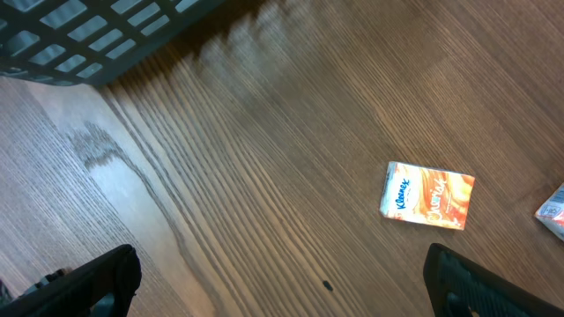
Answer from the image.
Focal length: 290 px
Where along the depth axis is the orange pack @ x=426, y=194, counting from the camera, in centimetres? 26
If you measured straight from the surface at x=290, y=147 to the orange pack @ x=426, y=194 with a ruler, what would you get, in centimetres? 13
The surface at x=290, y=147 is how far from the camera, in centimetres? 29
Is the surface at x=93, y=291 further back in the scene than the surface at x=90, y=207? Yes or no? no
Along the viewing direction, how far away is the surface at x=115, y=114, in centimetres? 30
the depth at the surface at x=30, y=105, in centimetres? 30
Report the depth value at the surface at x=290, y=162. In centimetres, please. 29
